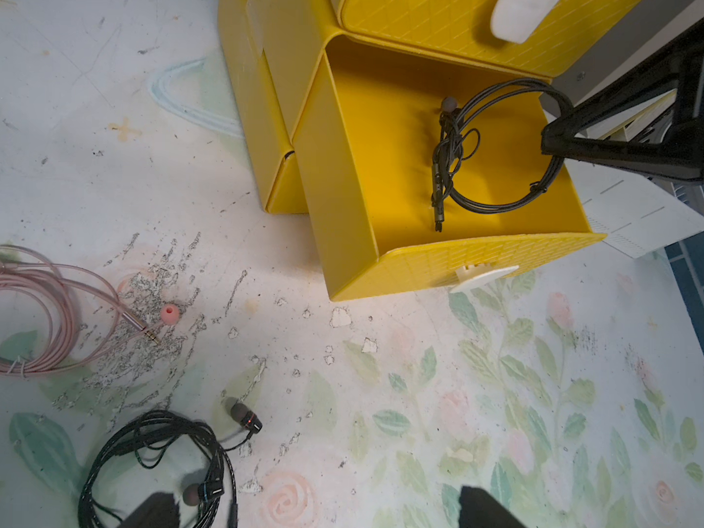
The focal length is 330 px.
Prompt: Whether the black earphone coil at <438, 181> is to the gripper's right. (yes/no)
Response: yes

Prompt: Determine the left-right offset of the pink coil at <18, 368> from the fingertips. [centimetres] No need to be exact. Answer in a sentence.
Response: The side-to-side move that centers the gripper on the pink coil at <18, 368> is 18 centimetres to the left.

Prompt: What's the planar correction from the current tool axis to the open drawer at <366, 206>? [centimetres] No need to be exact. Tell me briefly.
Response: You'd move 2 centimetres to the right and 6 centimetres up.

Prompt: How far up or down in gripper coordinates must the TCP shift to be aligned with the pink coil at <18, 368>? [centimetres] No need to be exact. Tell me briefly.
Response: Shift 3 centimetres down.

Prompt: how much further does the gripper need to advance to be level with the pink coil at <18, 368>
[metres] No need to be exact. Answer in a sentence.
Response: Along where the gripper points, the separation between its tips and the pink coil at <18, 368> is 0.10 metres.

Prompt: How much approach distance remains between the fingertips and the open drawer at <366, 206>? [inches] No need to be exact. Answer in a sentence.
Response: The along-axis distance from the fingertips to the open drawer at <366, 206> works out to 4 inches.

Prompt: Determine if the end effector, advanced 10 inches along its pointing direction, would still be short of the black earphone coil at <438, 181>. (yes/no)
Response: no

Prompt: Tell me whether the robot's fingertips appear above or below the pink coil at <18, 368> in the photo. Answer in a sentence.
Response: In the photo, the robot's fingertips are below the pink coil at <18, 368>.

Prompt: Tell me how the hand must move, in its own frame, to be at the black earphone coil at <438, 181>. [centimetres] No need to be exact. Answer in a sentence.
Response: It's 9 centimetres to the right, 6 centimetres up and 18 centimetres forward in the gripper's frame.

